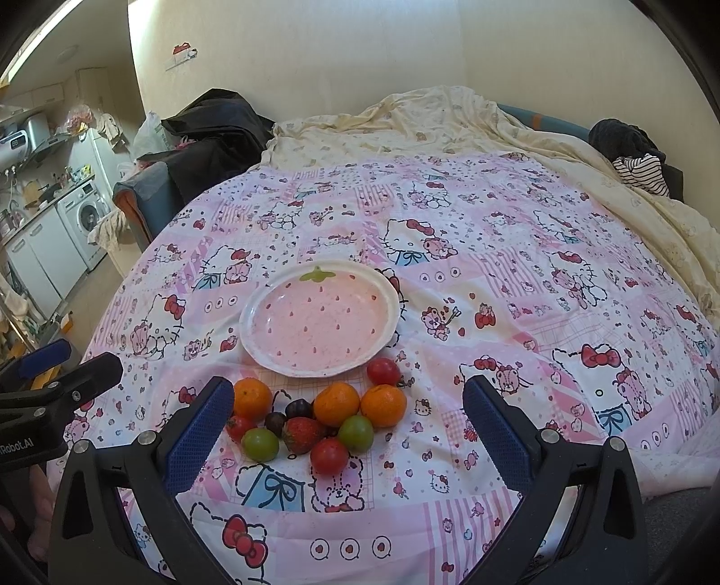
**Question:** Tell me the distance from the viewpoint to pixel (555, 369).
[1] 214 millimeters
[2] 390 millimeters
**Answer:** 1

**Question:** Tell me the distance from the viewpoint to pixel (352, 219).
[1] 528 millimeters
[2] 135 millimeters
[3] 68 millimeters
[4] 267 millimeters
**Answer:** 1

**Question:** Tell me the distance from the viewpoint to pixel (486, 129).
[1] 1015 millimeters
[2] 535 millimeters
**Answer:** 1

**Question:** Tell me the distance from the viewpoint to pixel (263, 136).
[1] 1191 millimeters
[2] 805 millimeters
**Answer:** 1

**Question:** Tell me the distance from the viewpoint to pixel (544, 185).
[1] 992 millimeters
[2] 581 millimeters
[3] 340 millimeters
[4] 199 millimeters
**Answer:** 2

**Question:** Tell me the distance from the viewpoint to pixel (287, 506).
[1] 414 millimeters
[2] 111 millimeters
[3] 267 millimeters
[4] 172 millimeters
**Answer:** 4

